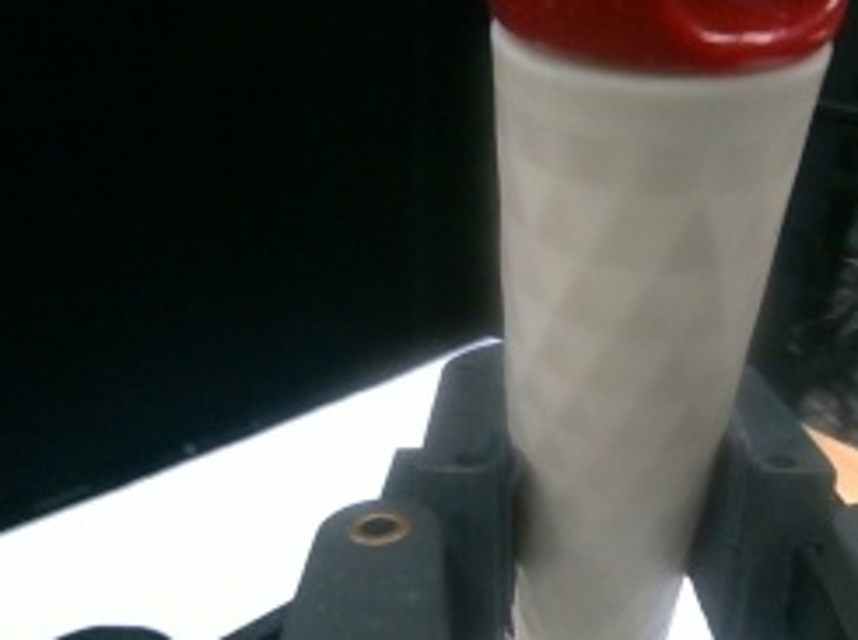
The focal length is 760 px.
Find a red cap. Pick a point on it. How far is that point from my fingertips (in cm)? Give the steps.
Where the fingertips would meet: pixel (591, 432), depth ≈ 11.2 cm
Red cap: pixel (653, 19), depth ≈ 5.1 cm
Forward = object depth − fingertip depth = 5.1 − 11.2 = -6.1 cm
Right of the fingertips ≈ -0.1 cm
Down from the fingertips ≈ -3.1 cm
Total distance = √(forward² + right² + down²) = √((-6.1)² + (-0.1)² + (-3.1)²) = 6.8 cm
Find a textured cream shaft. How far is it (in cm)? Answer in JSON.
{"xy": [649, 162], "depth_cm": 5.7}
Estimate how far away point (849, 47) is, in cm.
168.2
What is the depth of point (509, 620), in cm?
8.5
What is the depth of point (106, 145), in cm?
48.8
